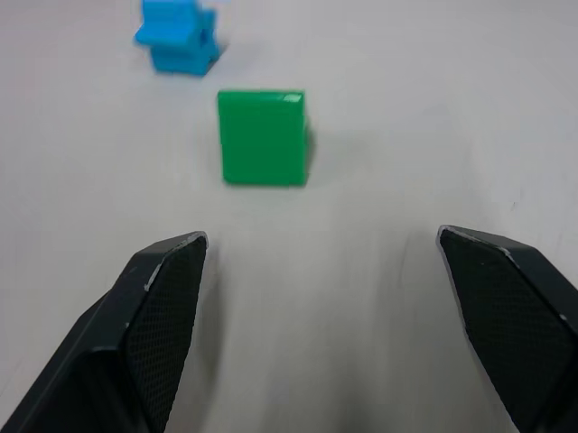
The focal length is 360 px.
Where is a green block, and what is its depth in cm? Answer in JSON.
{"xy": [262, 122], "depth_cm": 11.5}
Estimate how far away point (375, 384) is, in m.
0.087
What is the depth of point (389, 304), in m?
0.099
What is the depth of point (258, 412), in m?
0.086
